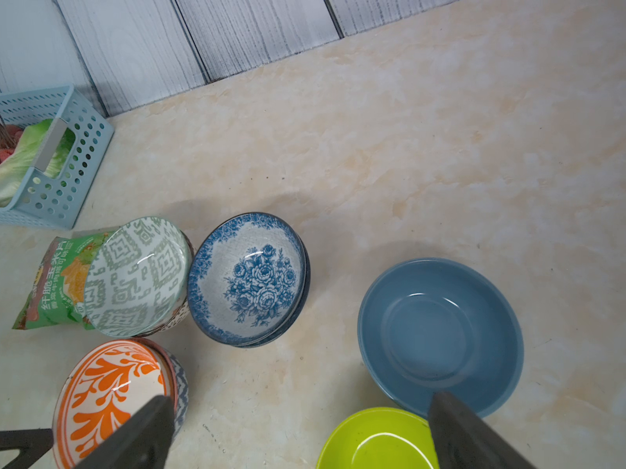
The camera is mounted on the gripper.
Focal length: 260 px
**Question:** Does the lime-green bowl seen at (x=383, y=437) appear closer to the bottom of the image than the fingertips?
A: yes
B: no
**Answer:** A

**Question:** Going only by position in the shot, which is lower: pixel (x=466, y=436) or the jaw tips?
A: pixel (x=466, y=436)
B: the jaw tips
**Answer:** A

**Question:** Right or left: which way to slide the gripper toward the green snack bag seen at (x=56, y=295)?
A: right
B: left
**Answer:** B

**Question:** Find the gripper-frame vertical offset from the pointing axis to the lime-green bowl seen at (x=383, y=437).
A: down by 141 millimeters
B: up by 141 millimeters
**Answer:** A

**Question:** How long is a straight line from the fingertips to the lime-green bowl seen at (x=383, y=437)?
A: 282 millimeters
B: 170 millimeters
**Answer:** B

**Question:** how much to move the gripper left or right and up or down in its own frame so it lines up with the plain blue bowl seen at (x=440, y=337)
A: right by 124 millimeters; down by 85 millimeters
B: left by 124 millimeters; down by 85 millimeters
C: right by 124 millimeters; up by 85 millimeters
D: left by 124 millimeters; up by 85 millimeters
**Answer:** A

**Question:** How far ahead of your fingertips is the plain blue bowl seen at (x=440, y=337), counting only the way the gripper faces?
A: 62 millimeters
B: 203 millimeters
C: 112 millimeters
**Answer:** C

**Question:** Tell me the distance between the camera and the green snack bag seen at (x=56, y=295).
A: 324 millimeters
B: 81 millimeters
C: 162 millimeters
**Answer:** A

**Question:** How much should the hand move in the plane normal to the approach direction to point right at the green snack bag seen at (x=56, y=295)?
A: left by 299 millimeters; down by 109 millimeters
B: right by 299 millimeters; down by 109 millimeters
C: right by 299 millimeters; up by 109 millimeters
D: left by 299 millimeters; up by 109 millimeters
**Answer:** A

